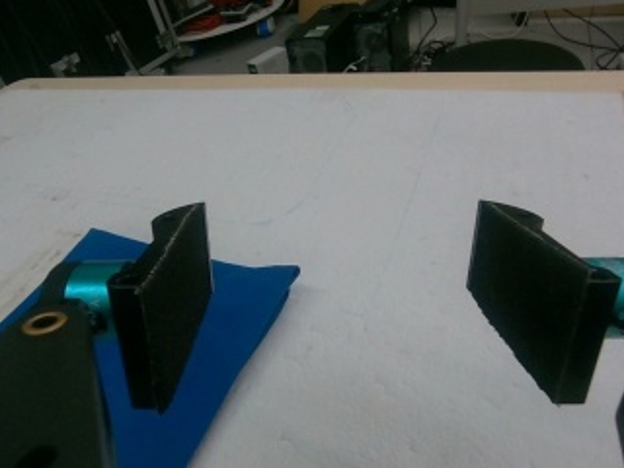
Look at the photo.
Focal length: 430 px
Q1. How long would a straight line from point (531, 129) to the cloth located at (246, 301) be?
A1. 23.9 cm.

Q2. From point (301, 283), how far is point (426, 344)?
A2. 7.6 cm.

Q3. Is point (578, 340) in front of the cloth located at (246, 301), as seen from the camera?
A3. Yes.

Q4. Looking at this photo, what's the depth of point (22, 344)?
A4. 5.9 cm.

